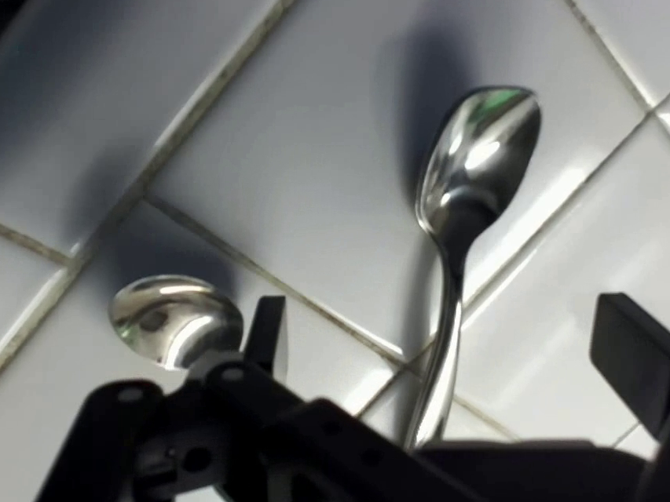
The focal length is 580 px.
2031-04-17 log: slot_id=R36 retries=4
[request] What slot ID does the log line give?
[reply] R36
[request] How far away does the spot at (x=191, y=489) sit from the point where this was shot? Round it. Write numbers in words.
[reply] Eleven centimetres.
[request] Checking: how far is the spot at (x=664, y=266) from my camera right now? Round it. Write numbers in words.
[reply] Twenty-one centimetres.
[request] I want the one farther from the camera, the spot at (x=386, y=424) or the spot at (x=71, y=99).
[reply] The spot at (x=386, y=424).
[request] How far off is the white tiled desk @ (x=300, y=161) from whoever took this picture? Round it. Write numbers in words.
[reply] Fifteen centimetres.
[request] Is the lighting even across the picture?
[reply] No, there are bright reflections in some places and dark shadows in others.
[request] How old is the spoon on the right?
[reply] The photo doesn't show how old that spoon is.
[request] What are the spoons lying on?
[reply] White tiles
